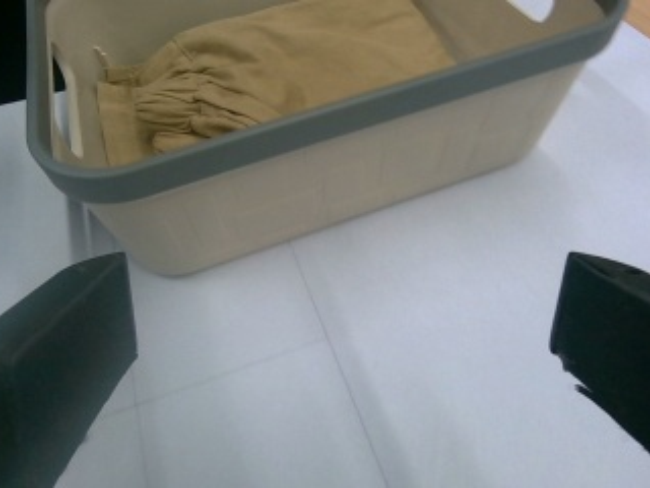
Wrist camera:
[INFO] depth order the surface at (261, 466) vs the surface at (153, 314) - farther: the surface at (153, 314)
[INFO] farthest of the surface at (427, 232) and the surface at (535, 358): the surface at (427, 232)
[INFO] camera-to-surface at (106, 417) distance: 0.191m
